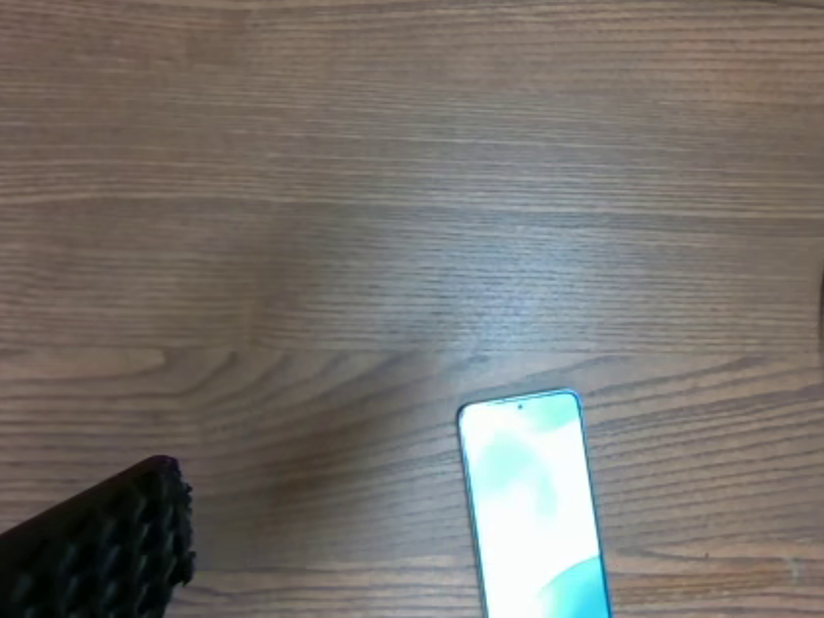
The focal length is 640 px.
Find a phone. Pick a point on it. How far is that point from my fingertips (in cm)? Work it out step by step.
Where the fingertips would meet: at (489, 492), depth ~ 9.5 cm
Phone: at (522, 432), depth ~ 38.6 cm
Forward = object depth - fingertip depth = 38.6 - 9.5 = 29.1 cm
Right of the fingertips ~ 1.7 cm
Down from the fingertips ~ 6.7 cm
Distance = sqrt(forward**2 + right**2 + down**2) = sqrt(29.1**2 + 1.7**2 + 6.7**2) = 29.9 cm
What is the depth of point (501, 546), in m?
0.377
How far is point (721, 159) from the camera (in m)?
0.441
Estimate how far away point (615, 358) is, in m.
0.411
